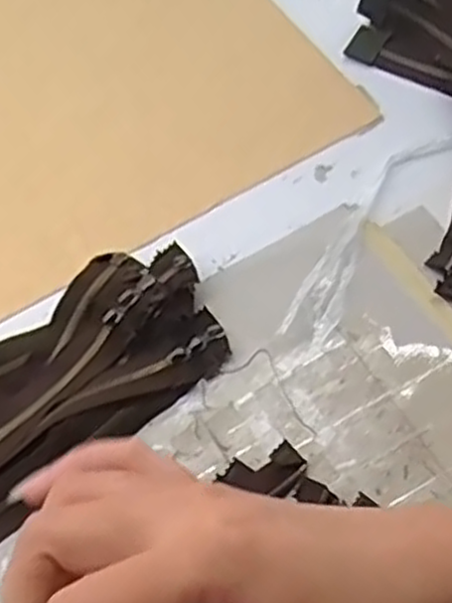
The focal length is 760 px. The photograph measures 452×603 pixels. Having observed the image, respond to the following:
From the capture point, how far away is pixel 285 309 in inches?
20.77

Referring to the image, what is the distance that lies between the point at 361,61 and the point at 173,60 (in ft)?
0.497

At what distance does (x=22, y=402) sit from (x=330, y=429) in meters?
0.200

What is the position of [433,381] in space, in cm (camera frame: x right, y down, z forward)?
(13.9, 5.3, 49.4)

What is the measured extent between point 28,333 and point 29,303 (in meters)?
0.025

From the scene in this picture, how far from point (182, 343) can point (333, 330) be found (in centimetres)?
10.3

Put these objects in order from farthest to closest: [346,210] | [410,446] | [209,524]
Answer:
[346,210] > [410,446] > [209,524]

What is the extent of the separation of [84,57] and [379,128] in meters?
0.244

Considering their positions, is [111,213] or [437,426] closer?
[437,426]

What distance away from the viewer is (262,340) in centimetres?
52.3

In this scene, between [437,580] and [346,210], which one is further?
[346,210]

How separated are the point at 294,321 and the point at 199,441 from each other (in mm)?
104

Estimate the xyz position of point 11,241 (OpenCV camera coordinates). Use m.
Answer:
(-0.155, -0.040, 0.605)

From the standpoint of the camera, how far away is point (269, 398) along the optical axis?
19.81 inches

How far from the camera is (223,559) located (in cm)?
20.9

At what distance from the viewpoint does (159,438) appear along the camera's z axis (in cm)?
49.9

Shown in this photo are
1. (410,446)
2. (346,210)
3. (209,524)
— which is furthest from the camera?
(346,210)

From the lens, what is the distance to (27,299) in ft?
1.840

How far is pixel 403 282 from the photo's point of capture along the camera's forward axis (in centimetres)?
53.8

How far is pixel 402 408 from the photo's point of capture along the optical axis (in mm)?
486

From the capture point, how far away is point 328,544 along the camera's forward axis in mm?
225

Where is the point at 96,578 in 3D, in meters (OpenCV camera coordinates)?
(-0.036, 0.077, 0.210)

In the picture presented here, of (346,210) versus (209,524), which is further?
(346,210)
